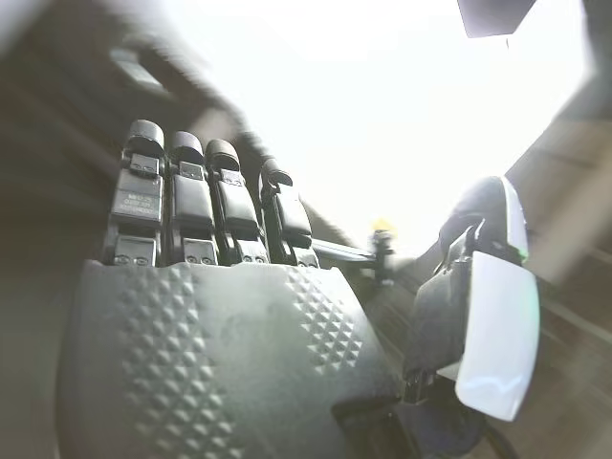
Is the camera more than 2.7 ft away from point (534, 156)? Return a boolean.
True
